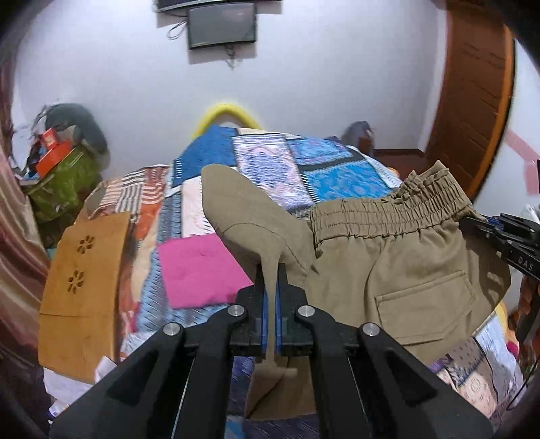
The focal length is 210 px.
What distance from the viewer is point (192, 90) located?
3.468 feet

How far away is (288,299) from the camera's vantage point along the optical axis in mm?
88

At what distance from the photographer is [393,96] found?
4.552ft

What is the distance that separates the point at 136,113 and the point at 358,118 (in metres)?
1.70

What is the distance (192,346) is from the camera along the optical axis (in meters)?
0.06

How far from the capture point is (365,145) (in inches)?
36.56

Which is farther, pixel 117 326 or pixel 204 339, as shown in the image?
pixel 117 326

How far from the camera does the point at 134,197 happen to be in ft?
2.23

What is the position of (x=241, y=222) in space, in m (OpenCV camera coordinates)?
(-0.018, 0.003, 0.128)

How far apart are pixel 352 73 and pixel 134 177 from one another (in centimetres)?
158.1

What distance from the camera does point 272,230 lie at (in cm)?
13.2

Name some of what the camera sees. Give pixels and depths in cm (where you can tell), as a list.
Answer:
- patchwork bed (324,169): 59.0 cm
- pink folded garment (199,267): 39.3 cm
- back pocket (425,307)
- tan bag (84,284)
- wooden door (473,95)
- olive-khaki pants (398,270)

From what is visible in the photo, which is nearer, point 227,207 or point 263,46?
point 227,207

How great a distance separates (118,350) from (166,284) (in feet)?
0.64

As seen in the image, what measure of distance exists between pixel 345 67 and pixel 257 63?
2.163 ft

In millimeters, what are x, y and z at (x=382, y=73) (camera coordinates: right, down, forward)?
(927, -1198, 1215)

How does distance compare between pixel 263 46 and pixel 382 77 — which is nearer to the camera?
pixel 263 46

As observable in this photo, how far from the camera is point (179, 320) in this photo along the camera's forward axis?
303 millimetres
